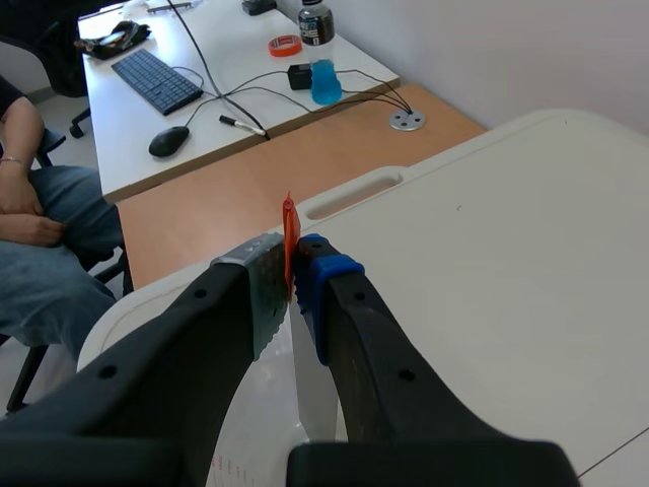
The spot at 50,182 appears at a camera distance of 1.007 m.
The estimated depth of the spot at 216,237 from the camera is 0.684 m.
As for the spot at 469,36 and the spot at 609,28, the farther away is the spot at 469,36.
